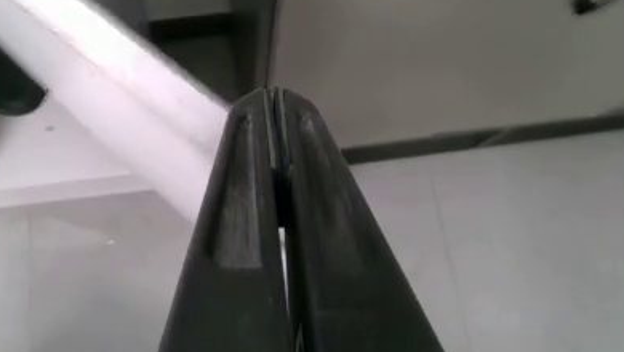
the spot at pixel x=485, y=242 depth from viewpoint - 107 centimeters
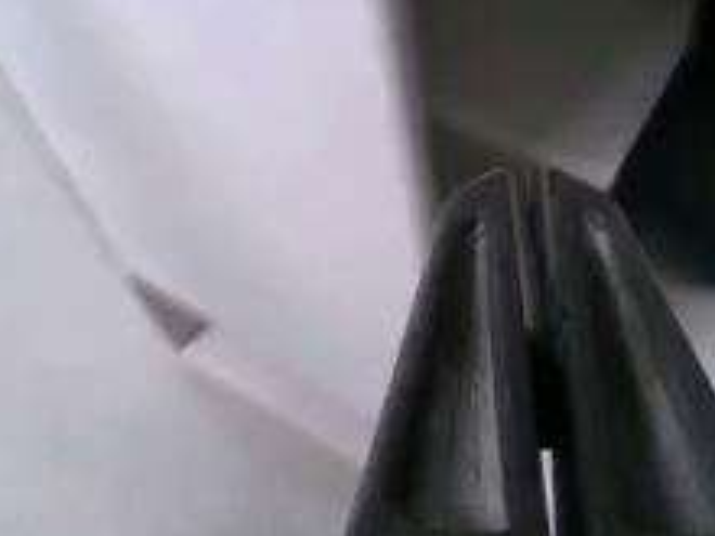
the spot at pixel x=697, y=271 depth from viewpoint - 43 centimeters
